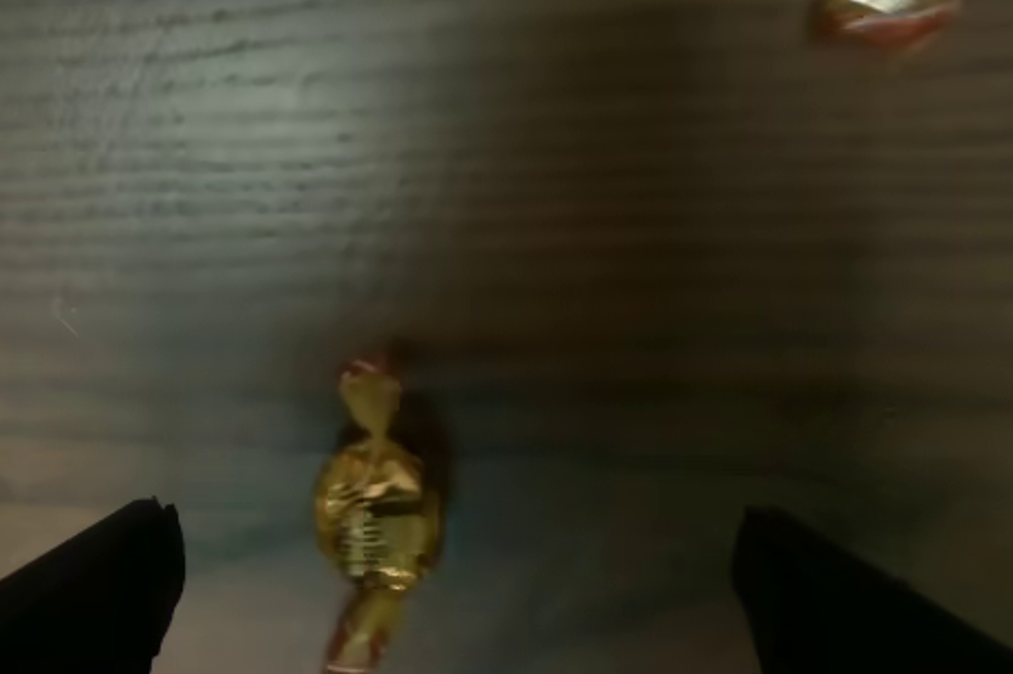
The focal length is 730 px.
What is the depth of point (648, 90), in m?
0.116
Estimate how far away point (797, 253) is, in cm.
12.0
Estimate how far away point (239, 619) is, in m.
0.134
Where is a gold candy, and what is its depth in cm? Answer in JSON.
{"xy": [375, 518], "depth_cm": 11.5}
